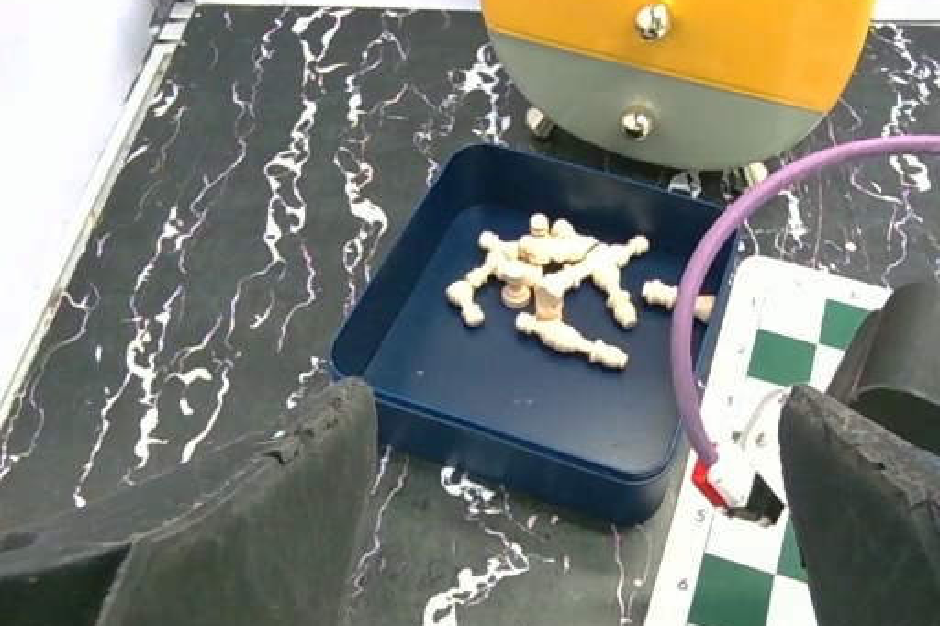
the board at (729, 617) L/R - right
measured depth of the board at (729, 617) - 385mm
